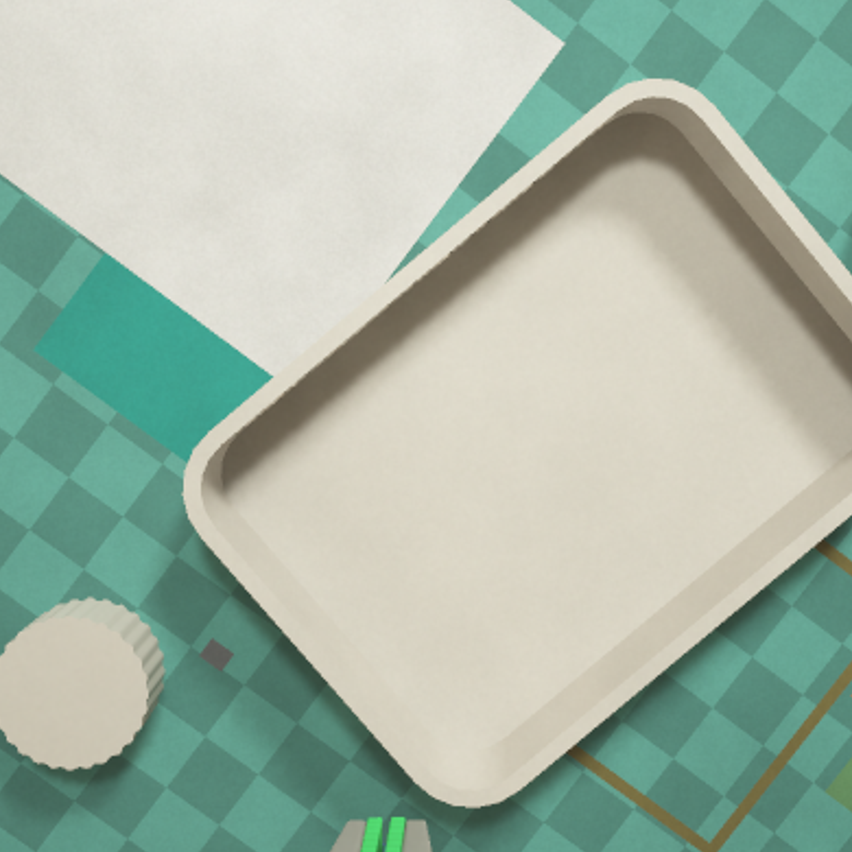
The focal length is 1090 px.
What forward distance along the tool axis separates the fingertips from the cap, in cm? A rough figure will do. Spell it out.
thirteen centimetres
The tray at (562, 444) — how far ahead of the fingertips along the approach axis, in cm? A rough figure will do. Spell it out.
fourteen centimetres
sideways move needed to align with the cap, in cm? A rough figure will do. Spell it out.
eight centimetres to the left
